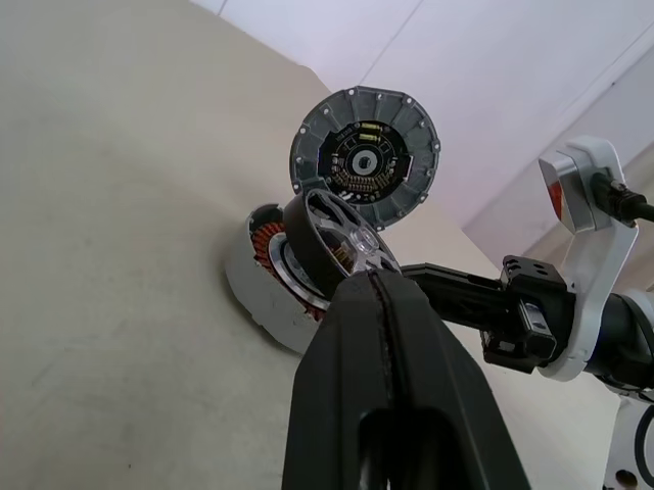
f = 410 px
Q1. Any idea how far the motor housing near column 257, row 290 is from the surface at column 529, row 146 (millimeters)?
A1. 981 millimeters

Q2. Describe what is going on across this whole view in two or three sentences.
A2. A round motor-like assembly sits opened up on a pale flat surface, with a dark spoked ring tilted against a grey shell that has copper-coloured windings inside. A round grey piece with a circuit board in its middle is just behind it. A dark gripper reaches in from the bottom, and another robot arm with a black gripper and a camera-like device comes in from the right.

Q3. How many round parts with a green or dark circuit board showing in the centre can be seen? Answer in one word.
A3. One

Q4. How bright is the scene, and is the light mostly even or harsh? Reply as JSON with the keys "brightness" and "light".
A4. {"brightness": "bright", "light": "mostly even"}

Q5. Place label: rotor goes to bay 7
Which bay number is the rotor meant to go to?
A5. The rotor is meant to go to bay 7.

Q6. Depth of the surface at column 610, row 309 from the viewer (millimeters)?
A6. 212 millimeters

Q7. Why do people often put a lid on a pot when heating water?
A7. A lid keeps heat and steam in, so the water boils sooner.

